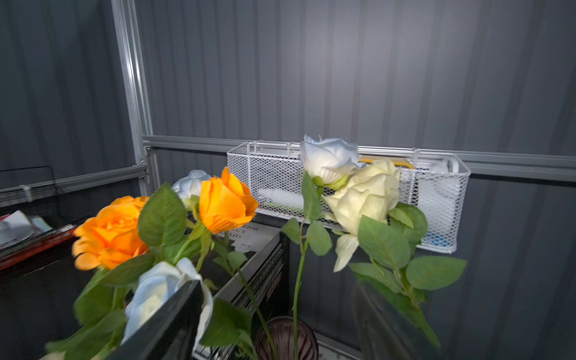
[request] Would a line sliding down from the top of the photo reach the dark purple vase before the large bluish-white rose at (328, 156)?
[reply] no
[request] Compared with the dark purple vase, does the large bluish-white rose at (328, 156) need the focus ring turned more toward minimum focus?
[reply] yes
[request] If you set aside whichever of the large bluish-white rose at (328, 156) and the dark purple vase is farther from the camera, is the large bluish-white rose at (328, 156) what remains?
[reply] yes
